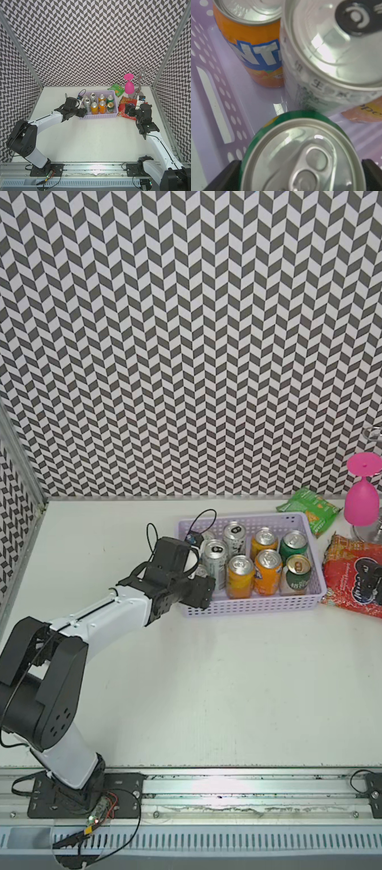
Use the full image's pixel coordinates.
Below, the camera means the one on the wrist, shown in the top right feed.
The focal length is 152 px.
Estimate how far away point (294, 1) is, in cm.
6.2
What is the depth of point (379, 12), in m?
0.062
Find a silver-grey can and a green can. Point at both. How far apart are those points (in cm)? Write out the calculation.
Silver-grey can: pixel (353, 25), depth ≈ 5.9 cm
Green can: pixel (301, 162), depth ≈ 7.3 cm
Difference in the image plane ≈ 6.0 cm
Depth difference = 7.3 - 5.9 = 1.4 cm
Straight-line distance = sqrt(difference in the image plane^2 + depth difference^2) = sqrt(6.0^2 + 1.4^2) = 6.2 cm
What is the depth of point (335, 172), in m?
0.074
